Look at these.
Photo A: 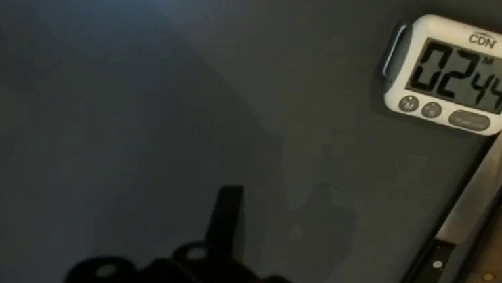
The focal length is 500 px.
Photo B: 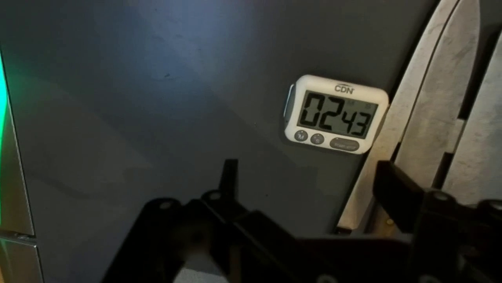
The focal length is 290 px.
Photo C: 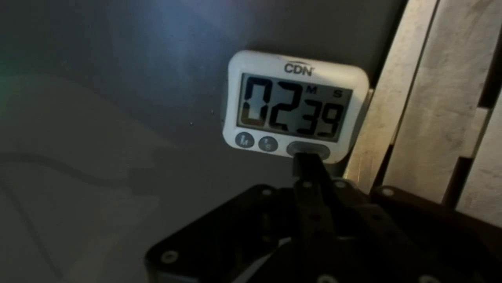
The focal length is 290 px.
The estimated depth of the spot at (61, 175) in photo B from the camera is 341 mm.
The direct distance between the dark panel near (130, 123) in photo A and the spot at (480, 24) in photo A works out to 241 mm.
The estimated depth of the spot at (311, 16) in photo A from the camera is 306 mm.
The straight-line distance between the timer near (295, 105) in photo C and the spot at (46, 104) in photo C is 188 mm.
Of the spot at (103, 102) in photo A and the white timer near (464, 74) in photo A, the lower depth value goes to the white timer near (464, 74) in photo A.
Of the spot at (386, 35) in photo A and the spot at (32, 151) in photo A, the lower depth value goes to the spot at (386, 35) in photo A.
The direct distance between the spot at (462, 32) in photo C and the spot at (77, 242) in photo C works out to 350 mm.
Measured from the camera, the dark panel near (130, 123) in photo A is 359 mm away.
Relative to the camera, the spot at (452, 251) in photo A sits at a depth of 376 mm.
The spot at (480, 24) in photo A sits 296 mm from the camera.
